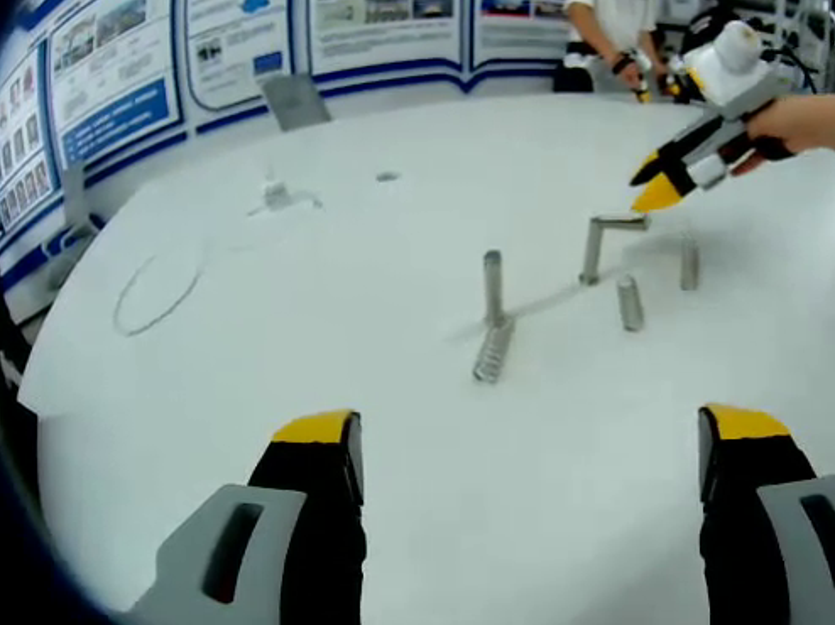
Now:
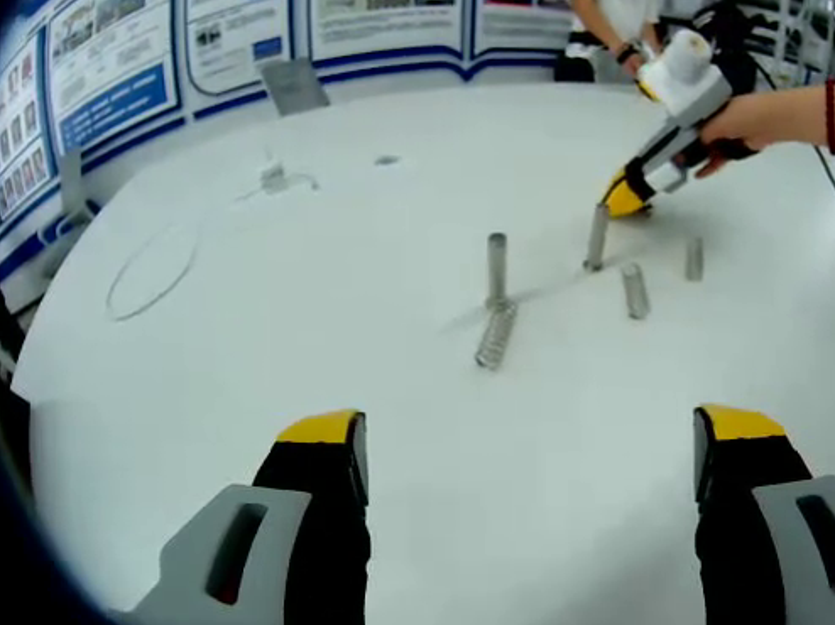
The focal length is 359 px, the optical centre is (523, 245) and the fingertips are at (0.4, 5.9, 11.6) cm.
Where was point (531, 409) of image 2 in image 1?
[528, 420]
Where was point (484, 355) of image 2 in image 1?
[482, 369]
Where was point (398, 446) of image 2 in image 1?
[399, 458]
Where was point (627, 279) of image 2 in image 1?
[623, 291]
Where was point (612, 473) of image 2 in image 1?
[610, 481]
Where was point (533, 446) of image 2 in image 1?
[530, 456]
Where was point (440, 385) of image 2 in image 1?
[440, 399]
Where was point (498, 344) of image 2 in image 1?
[496, 358]
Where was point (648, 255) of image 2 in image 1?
[643, 267]
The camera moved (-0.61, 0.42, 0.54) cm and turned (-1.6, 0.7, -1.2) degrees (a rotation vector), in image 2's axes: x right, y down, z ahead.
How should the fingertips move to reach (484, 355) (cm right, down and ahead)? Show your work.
In image 1: (482, 369)
Lens distortion: small
Corrected for the turn = (482, 369) rotated by (1.6, -0.7, 1.2) degrees = (475, 357)
Disparity in x = 475 - 484 = -9 px, too small to triangulate
Depth ~ 20.8 cm
Right of the camera ~ -2.4 cm
Down from the camera ~ 6.6 cm
From the fingertips = (right, down, depth) - fingertips = (-2.4, 6.6, 20.8) - (0.4, 5.9, 11.6) = (-2.8, 0.7, 9.2) cm
Between the fingers? no
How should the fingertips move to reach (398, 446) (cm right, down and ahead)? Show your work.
In image 1: (399, 458)
Lens distortion: too large to triangulate
Depth ~ 15.8 cm
Right of the camera ~ -6.6 cm
Down from the camera ~ 10.5 cm
From the fingertips = (right, down, depth) - fingertips = (-6.6, 10.5, 15.8) - (0.4, 5.9, 11.6) = (-7.0, 4.6, 4.2) cm
Between the fingers? no
